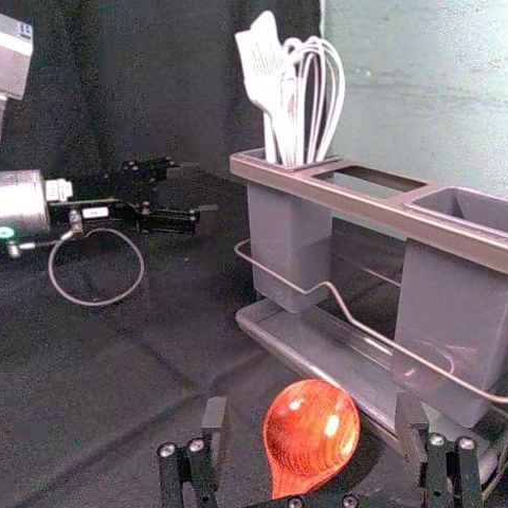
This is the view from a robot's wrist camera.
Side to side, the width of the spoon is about 6.1 centimeters.
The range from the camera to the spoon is 27.3 centimeters.
